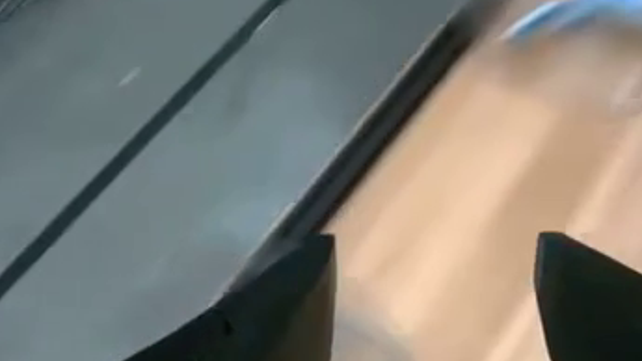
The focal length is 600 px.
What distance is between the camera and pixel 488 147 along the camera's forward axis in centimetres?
43.7

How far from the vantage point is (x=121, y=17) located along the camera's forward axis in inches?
100.87

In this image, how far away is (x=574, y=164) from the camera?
0.405 m

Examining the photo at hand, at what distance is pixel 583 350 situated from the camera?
84 mm

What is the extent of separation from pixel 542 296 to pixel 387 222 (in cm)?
32.1

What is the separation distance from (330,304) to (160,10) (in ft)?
8.558

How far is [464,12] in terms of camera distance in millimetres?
511

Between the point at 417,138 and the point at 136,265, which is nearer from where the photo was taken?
the point at 417,138

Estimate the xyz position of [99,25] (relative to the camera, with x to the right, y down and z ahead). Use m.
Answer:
(-0.930, -0.658, 2.582)

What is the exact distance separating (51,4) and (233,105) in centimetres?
139.1

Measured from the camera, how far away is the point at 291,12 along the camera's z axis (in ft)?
7.300

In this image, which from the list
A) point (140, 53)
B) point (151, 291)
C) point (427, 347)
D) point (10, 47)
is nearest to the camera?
point (427, 347)

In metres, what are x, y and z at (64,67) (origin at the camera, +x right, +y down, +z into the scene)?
(-1.008, -0.447, 2.428)

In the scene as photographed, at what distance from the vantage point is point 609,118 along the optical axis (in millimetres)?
420

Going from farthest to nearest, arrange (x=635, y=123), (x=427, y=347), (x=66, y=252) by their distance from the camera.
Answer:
(x=66, y=252) → (x=635, y=123) → (x=427, y=347)

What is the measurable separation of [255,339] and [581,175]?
1.241 feet

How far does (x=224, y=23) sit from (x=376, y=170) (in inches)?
78.10

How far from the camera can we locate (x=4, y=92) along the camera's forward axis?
2419 millimetres

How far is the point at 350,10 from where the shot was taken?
2.120 m

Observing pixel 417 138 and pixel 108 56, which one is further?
pixel 108 56

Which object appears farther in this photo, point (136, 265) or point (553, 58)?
point (136, 265)

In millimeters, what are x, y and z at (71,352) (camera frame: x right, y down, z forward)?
(-632, 438, 1595)

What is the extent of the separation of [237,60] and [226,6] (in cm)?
36.7
